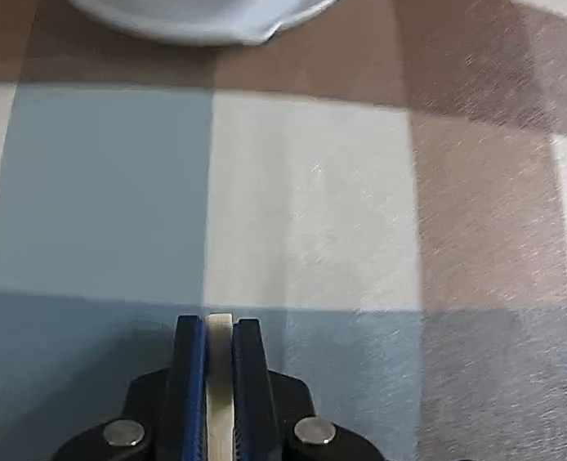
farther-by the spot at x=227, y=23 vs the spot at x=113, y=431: 6.4 centimetres
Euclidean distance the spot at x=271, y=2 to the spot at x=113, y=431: 12.4 centimetres
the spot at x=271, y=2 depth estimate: 14.1 centimetres
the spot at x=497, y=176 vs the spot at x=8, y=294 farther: the spot at x=497, y=176
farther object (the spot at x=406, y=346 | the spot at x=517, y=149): the spot at x=517, y=149
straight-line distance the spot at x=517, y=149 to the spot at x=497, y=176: 1.6 centimetres
